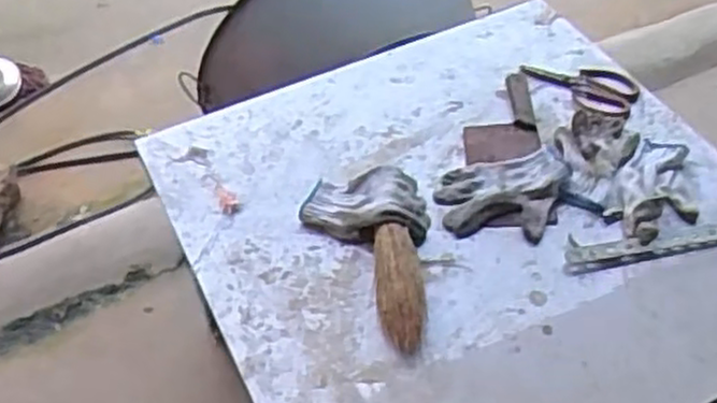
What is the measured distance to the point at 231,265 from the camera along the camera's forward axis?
45.64 inches

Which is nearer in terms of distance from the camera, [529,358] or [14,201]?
[529,358]

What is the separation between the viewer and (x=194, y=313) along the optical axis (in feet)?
5.94

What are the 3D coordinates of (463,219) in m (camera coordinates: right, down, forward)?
(0.157, 0.027, 1.201)

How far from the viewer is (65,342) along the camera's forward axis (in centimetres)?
183.5

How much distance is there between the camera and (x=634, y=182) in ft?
4.07

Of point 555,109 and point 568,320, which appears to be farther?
point 555,109

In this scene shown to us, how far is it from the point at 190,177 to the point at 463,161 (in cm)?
44.0

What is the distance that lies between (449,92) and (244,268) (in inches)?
19.51

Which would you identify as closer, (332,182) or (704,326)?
(704,326)

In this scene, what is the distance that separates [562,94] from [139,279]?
40.32 inches

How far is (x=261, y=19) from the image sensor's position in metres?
1.61

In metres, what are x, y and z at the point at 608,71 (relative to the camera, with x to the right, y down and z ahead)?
(0.450, -0.234, 1.450)

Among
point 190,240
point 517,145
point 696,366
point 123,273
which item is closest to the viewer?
point 696,366

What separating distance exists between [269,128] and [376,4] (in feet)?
1.34

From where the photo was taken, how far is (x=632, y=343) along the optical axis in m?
1.06

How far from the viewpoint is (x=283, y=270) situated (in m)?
1.15

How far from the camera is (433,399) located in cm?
101.3

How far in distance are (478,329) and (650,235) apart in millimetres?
301

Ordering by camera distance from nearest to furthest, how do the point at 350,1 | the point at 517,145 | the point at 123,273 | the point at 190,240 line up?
the point at 190,240 < the point at 517,145 < the point at 350,1 < the point at 123,273

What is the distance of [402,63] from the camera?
1476mm

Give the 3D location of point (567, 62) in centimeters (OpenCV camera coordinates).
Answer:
(38.3, -25.5, 148.3)

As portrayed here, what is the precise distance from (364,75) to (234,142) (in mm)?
273
